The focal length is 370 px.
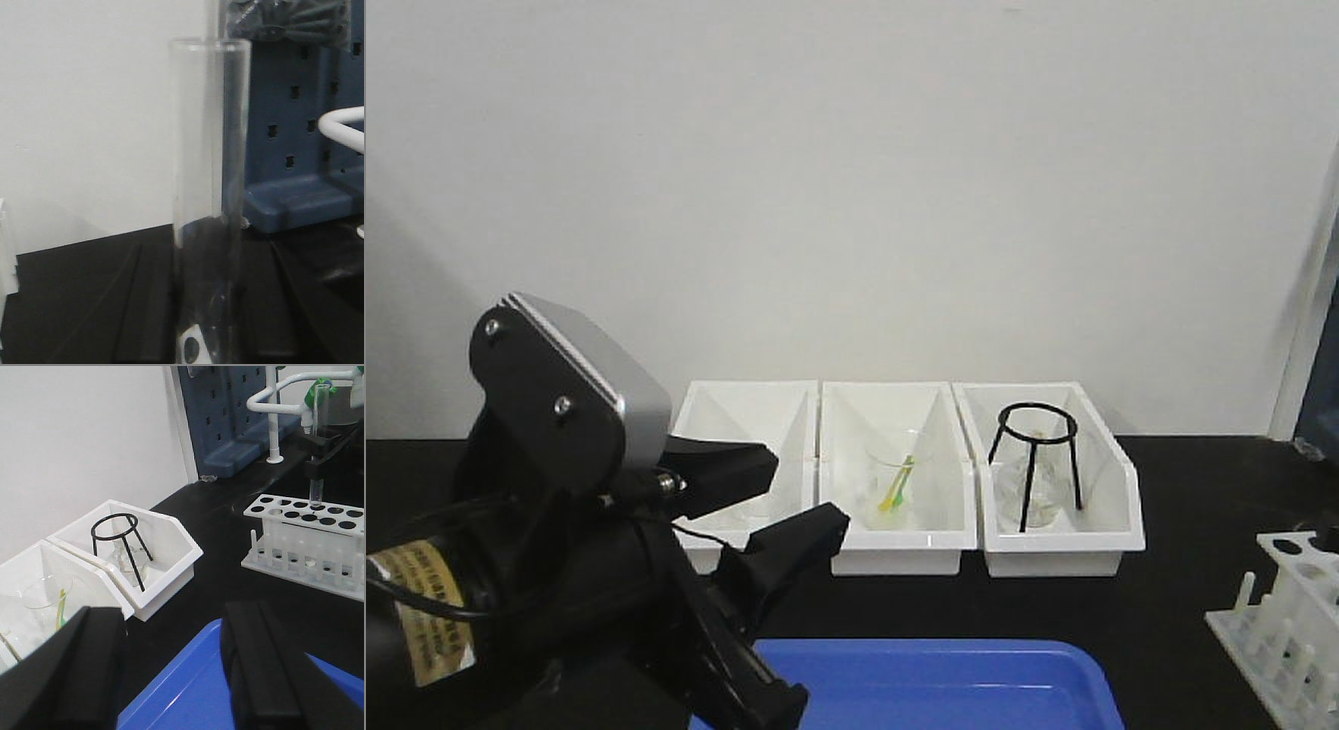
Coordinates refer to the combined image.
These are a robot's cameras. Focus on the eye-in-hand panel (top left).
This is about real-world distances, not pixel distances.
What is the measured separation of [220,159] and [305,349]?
46 mm

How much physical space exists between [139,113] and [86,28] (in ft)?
0.424

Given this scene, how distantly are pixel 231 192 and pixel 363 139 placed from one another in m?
0.303

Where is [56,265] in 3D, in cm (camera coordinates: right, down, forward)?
(-17.0, 11.3, 53.1)

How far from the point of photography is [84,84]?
50.9cm

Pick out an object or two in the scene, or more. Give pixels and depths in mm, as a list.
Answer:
- test tube (209, 151): 94 mm
- blue pegboard (305, 113): 578 mm

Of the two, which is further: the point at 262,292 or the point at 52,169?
the point at 52,169

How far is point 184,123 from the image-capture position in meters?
0.093

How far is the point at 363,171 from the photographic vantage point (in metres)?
0.637

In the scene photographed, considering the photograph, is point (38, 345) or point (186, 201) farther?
point (38, 345)

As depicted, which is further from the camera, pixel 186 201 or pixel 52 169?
pixel 52 169

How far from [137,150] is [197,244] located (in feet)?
1.545

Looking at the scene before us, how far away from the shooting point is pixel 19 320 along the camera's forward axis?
42.8 centimetres

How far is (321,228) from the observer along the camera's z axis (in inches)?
22.03

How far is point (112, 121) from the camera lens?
0.536 metres

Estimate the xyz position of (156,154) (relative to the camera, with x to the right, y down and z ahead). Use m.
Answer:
(-0.038, -0.042, 0.570)

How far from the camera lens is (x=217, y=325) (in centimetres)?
9.7

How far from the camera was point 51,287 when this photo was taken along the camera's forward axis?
0.485 m
